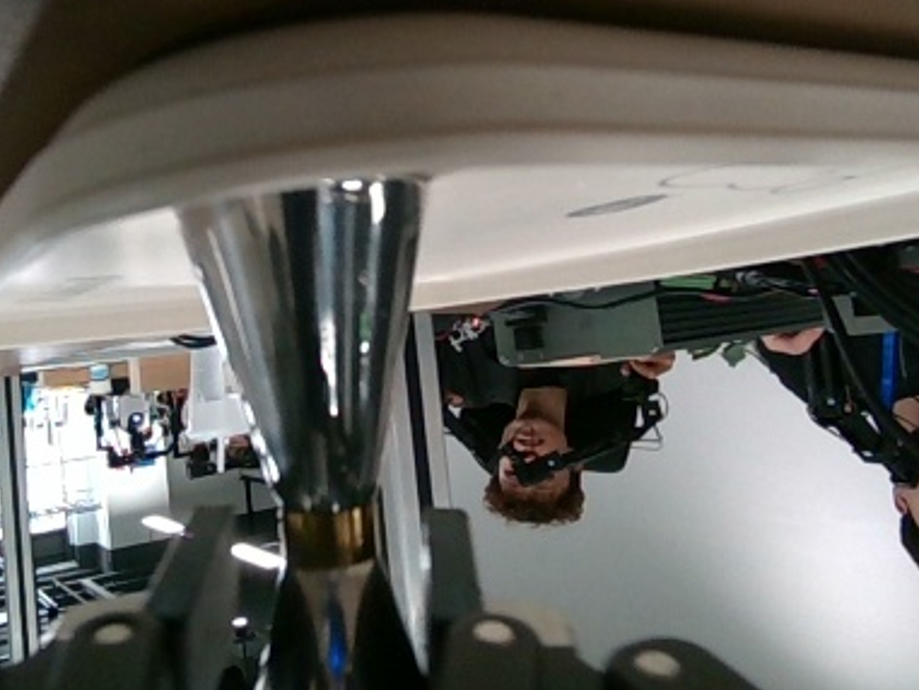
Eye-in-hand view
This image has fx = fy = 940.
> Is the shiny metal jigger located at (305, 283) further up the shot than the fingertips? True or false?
True.
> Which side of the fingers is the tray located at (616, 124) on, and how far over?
Right by 1.2 inches.
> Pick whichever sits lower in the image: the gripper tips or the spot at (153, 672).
The spot at (153, 672).
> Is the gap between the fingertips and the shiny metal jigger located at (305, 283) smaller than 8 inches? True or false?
True.
